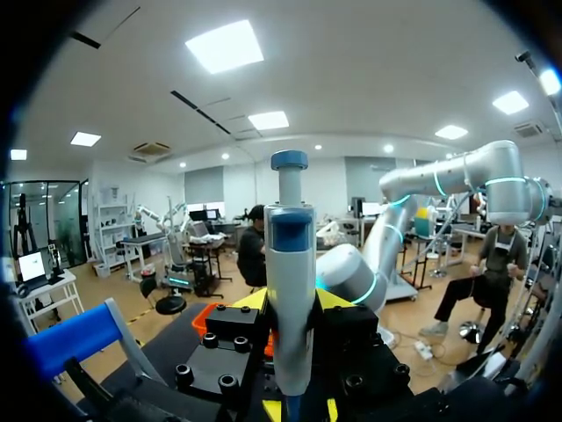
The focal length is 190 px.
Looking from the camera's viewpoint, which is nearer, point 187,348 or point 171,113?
point 187,348

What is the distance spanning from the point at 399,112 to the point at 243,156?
3.81m

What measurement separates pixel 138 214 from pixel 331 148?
427.9 cm

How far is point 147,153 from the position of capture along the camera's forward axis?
3.20 meters

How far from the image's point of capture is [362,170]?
506.8cm

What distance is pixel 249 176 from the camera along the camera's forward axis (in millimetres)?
5278

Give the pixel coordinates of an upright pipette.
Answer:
(289, 291)

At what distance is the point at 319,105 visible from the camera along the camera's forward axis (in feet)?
7.90

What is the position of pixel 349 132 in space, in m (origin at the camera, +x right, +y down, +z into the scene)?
(1.239, -1.824, 3.437)

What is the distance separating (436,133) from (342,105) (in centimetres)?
235.4

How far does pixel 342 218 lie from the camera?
205.61 inches

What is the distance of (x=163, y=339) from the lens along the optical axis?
0.42 m

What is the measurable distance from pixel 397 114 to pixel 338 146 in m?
1.89

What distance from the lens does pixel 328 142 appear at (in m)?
3.93

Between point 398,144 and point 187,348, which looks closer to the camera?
point 187,348

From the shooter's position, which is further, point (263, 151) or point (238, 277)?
point (263, 151)

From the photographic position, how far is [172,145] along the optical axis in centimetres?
319.4

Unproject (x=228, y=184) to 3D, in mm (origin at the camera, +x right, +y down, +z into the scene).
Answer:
(-1844, -1079, 5327)
